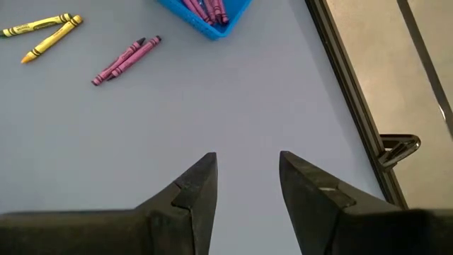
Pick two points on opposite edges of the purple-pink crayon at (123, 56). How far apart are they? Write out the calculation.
True size: about 9.2 cm
Edge pixels: (93, 84), (144, 38)
Size in the image = sqrt((144 - 93)^2 + (84 - 38)^2) = 69 px
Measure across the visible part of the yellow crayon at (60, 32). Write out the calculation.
True size: about 9.3 cm
Edge pixels: (22, 62), (81, 17)
Size in the image = sqrt((81 - 22)^2 + (62 - 17)^2) = 74 px
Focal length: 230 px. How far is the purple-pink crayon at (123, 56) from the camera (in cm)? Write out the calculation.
Depth = focal length * true size / size in the image = 230 * 9.2 / 69 = 30.7 cm
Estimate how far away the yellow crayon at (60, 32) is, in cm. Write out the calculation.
Depth = focal length * true size / size in the image = 230 * 9.3 / 74 = 28.9 cm
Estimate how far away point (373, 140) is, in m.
0.358
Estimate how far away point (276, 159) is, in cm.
34.5
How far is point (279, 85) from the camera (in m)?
0.351
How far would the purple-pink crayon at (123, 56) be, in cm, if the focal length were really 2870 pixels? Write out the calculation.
Depth = focal length * true size / size in the image = 2870 * 9.2 / 69 = 382.7 cm
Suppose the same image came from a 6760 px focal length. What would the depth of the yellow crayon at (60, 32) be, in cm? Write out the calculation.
Depth = focal length * true size / size in the image = 6760 * 9.3 / 74 = 849.6 cm
